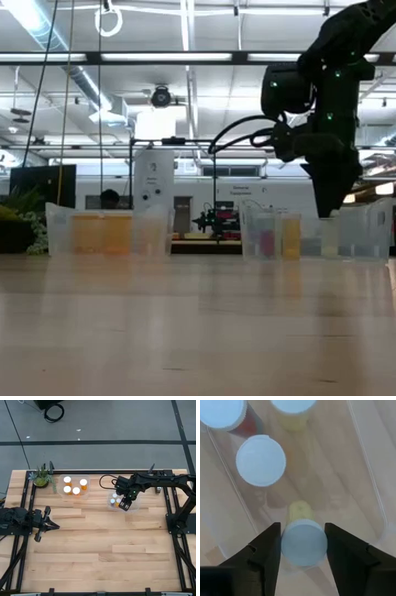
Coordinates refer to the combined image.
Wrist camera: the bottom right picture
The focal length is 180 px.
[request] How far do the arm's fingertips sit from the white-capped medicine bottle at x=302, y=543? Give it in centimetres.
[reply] 1.3 cm
